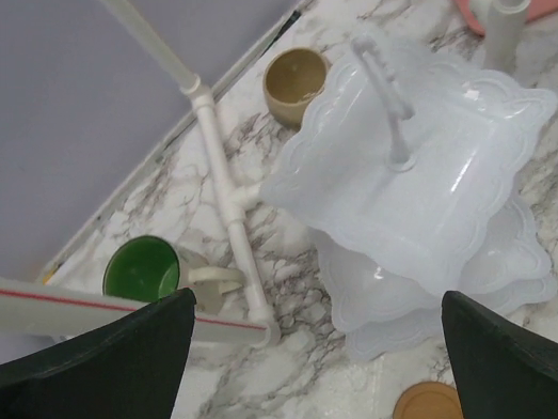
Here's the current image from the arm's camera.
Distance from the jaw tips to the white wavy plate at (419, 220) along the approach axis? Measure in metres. Roughly 0.104 m
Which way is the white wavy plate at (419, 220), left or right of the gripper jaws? Right
